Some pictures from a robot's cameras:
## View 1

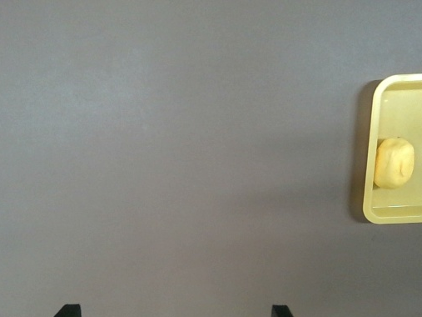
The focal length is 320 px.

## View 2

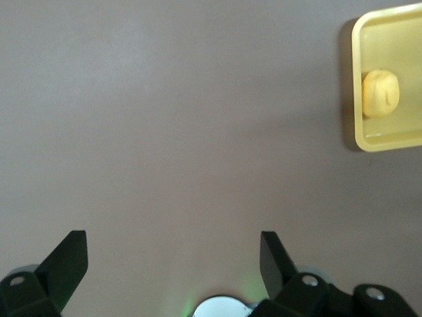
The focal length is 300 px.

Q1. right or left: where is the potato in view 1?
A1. right

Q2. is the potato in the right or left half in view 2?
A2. right

